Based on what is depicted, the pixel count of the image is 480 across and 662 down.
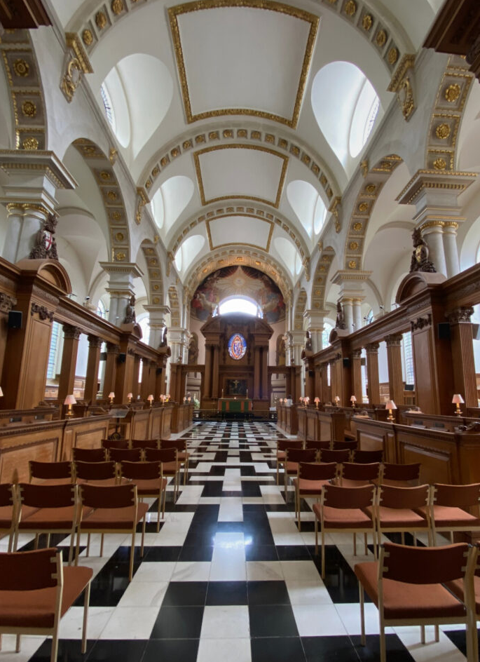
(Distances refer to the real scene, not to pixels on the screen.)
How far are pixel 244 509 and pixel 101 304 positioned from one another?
2218cm

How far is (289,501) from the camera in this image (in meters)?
4.97

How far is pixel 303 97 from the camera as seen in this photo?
39.2 ft

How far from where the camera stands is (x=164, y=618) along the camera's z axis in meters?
2.31

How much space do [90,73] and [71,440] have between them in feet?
27.4

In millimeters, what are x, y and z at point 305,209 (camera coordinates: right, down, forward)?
(3334, -6100, 17744)

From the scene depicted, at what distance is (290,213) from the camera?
1882cm

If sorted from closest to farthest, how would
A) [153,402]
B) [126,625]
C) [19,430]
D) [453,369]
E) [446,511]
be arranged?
[126,625] → [446,511] → [19,430] → [453,369] → [153,402]

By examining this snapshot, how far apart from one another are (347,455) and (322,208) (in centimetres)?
1393

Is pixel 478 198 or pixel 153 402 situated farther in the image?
pixel 153 402

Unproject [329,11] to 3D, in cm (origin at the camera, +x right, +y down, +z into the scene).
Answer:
(228, -808, 907)

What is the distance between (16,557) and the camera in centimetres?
154

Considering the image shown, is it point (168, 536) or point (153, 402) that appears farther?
point (153, 402)

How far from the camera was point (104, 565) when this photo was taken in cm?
306

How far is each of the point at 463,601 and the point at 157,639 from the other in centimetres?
183

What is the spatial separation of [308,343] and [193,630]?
16.5 metres

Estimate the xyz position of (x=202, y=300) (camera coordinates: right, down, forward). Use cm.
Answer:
(-310, -253, 2961)

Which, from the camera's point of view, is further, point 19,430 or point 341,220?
point 341,220

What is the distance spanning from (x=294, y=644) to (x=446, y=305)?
6762mm

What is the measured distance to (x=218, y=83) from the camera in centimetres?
1229

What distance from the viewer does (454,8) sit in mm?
3301

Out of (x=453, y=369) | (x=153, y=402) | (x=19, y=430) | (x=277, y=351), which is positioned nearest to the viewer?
(x=19, y=430)

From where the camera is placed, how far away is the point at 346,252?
12720mm
